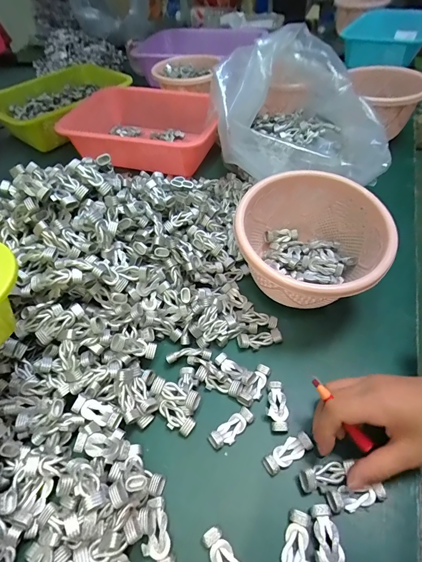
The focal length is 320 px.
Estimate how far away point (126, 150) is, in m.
0.56
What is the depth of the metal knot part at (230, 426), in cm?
27.6
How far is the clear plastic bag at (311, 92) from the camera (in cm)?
46.5
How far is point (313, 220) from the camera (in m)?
0.29
